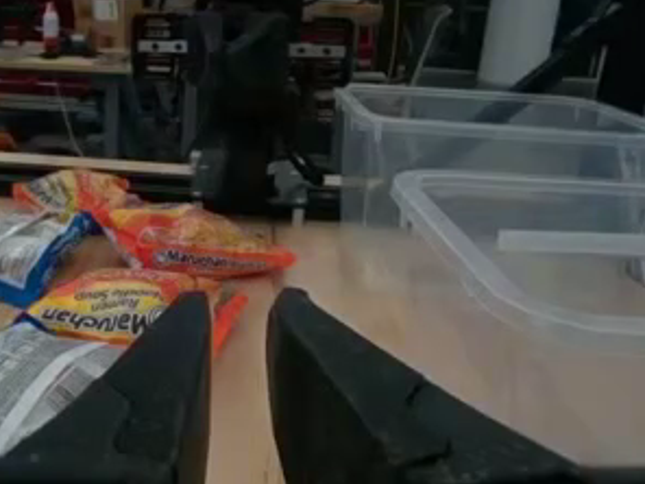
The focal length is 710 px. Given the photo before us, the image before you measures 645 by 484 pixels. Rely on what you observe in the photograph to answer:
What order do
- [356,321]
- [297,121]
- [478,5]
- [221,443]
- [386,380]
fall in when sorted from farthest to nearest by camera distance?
[478,5], [297,121], [356,321], [221,443], [386,380]

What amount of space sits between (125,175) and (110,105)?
237.7 centimetres

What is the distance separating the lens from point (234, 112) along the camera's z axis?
727 millimetres

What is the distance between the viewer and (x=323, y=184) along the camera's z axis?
79.2 cm

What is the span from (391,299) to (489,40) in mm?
5018

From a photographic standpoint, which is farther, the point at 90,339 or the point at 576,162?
the point at 576,162

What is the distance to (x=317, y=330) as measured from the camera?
9.1 cm

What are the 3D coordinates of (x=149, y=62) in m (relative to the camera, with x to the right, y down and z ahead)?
(-0.149, -0.156, 0.589)

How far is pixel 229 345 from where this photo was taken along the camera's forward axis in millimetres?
501

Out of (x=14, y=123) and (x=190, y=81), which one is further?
(x=14, y=123)

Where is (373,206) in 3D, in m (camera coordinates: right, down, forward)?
(0.041, -0.031, 0.621)

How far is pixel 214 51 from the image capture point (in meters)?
0.544

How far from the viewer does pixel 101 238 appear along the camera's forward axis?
0.643m

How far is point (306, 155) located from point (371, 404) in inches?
28.15

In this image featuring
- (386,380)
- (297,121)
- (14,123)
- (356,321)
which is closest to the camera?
(386,380)

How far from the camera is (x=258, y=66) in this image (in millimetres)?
553

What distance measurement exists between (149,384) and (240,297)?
472 mm

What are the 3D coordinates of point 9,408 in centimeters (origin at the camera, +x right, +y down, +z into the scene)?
(-15.3, 8.3, 33.0)

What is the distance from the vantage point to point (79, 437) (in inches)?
2.39

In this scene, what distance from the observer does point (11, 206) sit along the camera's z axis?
70.3 cm

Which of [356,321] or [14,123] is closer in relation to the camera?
[356,321]

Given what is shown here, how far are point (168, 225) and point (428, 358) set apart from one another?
252mm

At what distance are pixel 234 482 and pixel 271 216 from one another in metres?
0.428
